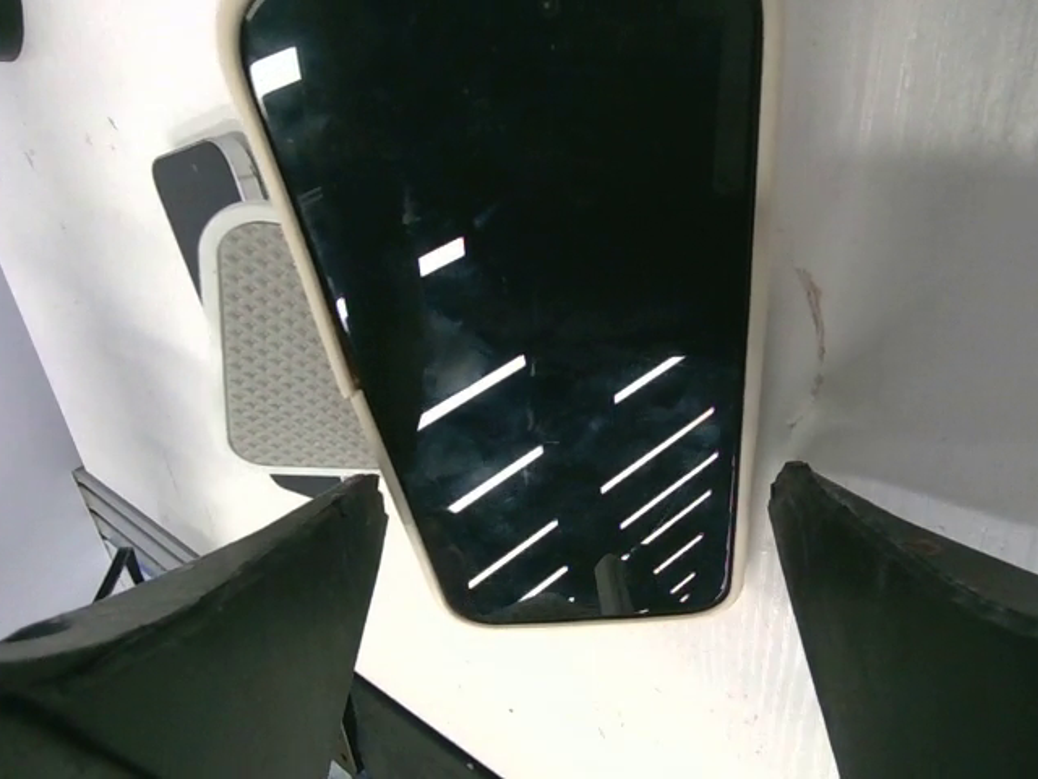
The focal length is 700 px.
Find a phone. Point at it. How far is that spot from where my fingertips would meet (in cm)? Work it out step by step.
Where the fingertips would meet: at (580, 480), depth ~ 14.9 cm
Phone: at (506, 142), depth ~ 10.2 cm
Forward = object depth - fingertip depth = 10.2 - 14.9 = -4.7 cm
Right of the fingertips ~ -1.0 cm
Down from the fingertips ~ -5.5 cm
Total distance = sqrt(forward**2 + right**2 + down**2) = sqrt((-4.7)**2 + (-1.0)**2 + (-5.5)**2) = 7.3 cm
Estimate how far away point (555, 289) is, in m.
0.116
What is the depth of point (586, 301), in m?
0.118
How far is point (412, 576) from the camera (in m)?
0.287
